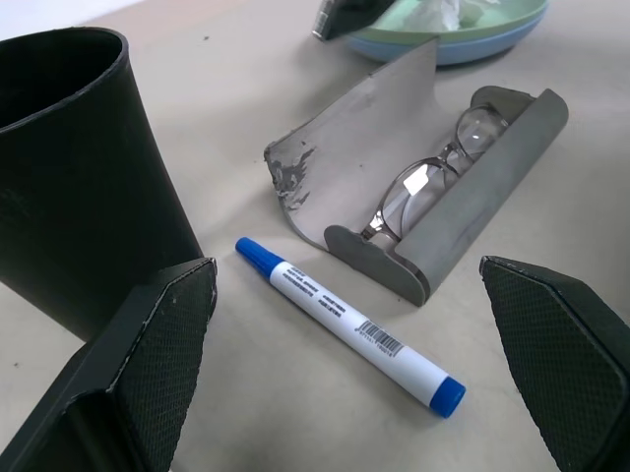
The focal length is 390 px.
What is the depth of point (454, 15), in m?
0.323
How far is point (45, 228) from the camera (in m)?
0.104
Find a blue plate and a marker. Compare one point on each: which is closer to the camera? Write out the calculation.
Blue plate: pixel (473, 53), depth ≈ 29.8 cm
Marker: pixel (411, 371), depth ≈ 14.2 cm
Compare the depths: 14.2 < 29.8
Closer to the camera: marker
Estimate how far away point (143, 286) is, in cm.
7.5
